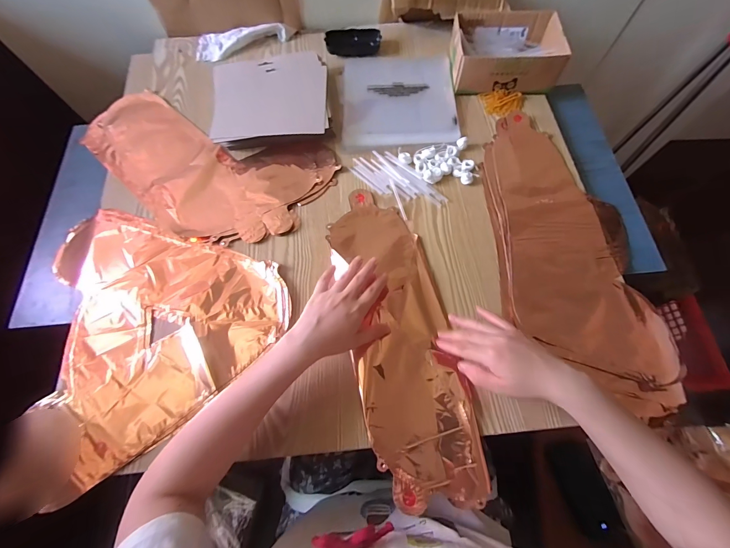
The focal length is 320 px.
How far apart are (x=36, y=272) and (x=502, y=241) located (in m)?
0.741

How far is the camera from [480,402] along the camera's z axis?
1.354ft

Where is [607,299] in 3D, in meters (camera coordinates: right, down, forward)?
(0.349, 0.037, 0.460)

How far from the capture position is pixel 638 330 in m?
0.444

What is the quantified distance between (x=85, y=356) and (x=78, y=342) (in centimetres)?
2.4

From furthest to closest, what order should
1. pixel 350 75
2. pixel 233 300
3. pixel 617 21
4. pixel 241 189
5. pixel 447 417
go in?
pixel 617 21
pixel 350 75
pixel 241 189
pixel 233 300
pixel 447 417

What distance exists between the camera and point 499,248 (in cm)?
48.9

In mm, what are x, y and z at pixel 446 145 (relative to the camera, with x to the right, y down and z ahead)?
(140, -222, 551)

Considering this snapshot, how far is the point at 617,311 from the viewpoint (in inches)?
17.92

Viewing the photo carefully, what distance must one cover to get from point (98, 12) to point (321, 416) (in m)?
1.185

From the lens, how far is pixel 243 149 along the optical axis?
1.874ft

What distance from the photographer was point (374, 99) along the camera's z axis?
0.597 metres

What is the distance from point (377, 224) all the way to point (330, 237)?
7.7cm

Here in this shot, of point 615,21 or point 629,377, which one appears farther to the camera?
point 615,21

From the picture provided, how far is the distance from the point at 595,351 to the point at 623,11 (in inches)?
33.01

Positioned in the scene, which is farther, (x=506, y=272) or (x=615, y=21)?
(x=615, y=21)

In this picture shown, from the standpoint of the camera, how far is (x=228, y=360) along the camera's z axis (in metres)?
0.430

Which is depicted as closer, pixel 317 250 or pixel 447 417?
pixel 447 417

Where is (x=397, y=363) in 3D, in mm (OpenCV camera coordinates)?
(44, 120, 430)

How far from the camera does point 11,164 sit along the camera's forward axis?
699 mm

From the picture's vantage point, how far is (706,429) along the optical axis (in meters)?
0.679

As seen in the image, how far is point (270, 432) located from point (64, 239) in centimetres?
48.7

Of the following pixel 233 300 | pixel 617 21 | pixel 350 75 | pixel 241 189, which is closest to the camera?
pixel 233 300
